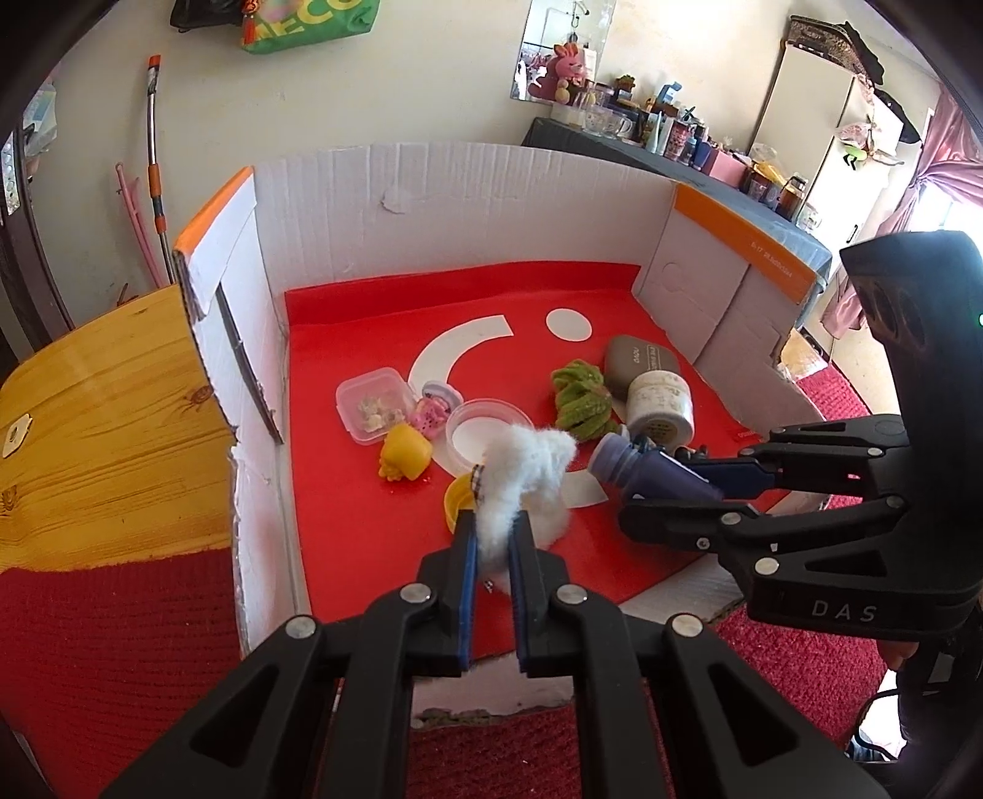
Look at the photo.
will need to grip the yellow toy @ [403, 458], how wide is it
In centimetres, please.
roughly 2.1cm
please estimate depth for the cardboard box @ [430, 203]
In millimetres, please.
It's roughly 185mm from the lens.
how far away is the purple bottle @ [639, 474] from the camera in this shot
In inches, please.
5.6in from the camera.
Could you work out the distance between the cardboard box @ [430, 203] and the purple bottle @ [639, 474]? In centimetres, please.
I get 17.8cm.
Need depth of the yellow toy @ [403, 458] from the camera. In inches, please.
I'd say 5.9in.
